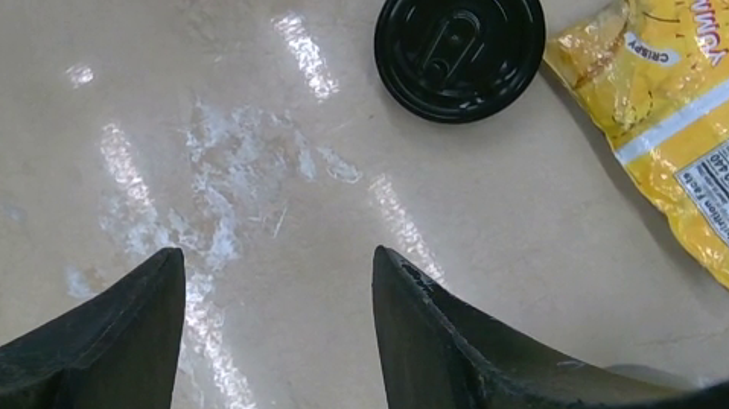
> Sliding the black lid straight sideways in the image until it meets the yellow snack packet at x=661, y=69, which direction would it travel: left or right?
right
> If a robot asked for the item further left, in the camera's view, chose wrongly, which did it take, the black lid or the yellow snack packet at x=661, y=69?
the yellow snack packet
